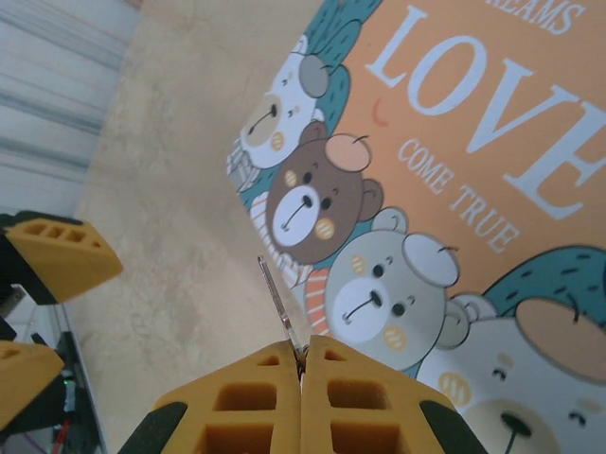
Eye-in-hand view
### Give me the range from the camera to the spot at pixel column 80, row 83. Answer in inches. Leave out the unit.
23.5

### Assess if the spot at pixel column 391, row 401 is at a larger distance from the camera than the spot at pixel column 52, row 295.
nope

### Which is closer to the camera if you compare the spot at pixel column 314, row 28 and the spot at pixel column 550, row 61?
spot at pixel column 550, row 61

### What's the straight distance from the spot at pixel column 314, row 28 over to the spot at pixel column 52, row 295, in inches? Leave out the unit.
8.7

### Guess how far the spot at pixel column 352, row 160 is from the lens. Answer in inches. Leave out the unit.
5.1

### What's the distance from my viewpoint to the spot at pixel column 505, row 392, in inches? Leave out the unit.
3.4

